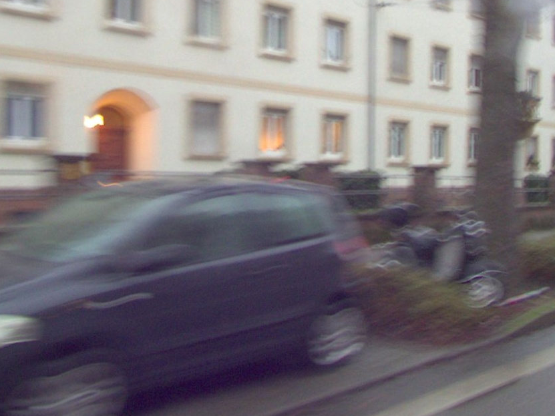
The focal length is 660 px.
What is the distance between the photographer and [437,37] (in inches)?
1021

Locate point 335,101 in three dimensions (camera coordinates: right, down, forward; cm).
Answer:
(187, -338, 2189)

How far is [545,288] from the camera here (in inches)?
333

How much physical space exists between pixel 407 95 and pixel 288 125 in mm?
6262

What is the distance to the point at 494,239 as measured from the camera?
8.45 m

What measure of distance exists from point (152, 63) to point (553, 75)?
77.0ft

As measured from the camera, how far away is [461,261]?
25.5ft

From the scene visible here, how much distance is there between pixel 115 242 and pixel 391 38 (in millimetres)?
21285

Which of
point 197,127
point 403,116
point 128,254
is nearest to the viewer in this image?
point 128,254

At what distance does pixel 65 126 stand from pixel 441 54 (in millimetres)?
16535

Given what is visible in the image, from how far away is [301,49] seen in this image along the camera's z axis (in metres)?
20.7

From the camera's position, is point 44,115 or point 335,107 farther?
point 335,107

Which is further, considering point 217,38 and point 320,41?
point 320,41

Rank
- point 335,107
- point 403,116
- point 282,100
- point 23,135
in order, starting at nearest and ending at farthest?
point 23,135, point 282,100, point 335,107, point 403,116

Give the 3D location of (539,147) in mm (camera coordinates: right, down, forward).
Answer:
(12381, -2784, 32653)

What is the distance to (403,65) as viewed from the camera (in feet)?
81.3

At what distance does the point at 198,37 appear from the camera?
17.9 metres

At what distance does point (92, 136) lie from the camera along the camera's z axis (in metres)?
16.0

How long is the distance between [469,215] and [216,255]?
415 centimetres

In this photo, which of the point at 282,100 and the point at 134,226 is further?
the point at 282,100

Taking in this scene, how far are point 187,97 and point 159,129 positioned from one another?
121cm

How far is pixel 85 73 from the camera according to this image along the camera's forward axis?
15424mm

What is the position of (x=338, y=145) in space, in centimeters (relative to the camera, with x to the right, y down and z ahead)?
(204, -208, 2288)
